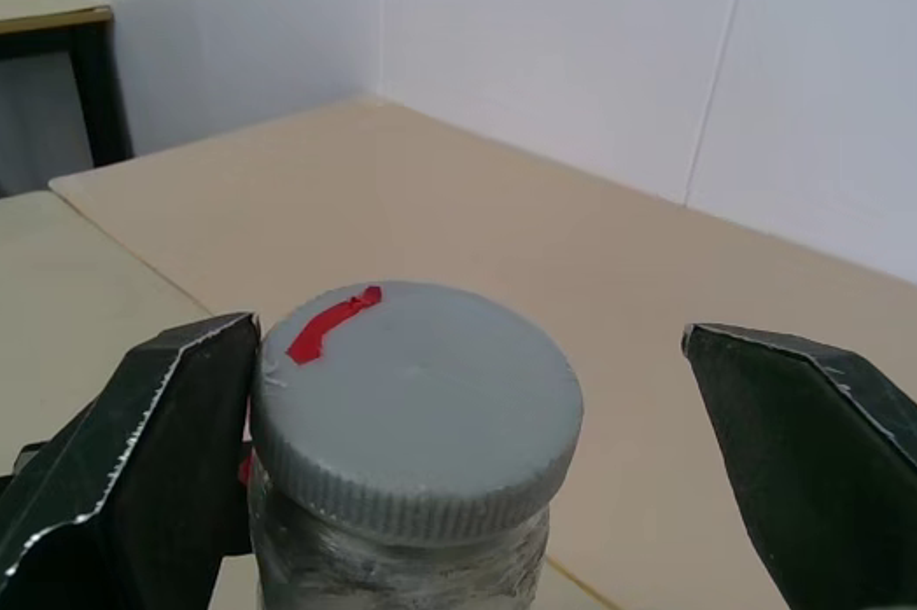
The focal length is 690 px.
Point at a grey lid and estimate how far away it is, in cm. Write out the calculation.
Pixel: (429, 427)
Opposite edges: (255, 384), (574, 442)
Apparent size = sqrt((574 - 255)^2 + (442 - 384)^2) = 324 px
True size: about 3.9 cm
Distance = focal length * true size / apparent size = 690 * 3.9 / 324 = 8.3 cm
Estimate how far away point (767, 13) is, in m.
0.516
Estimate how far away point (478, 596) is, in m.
0.082
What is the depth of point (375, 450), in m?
0.073
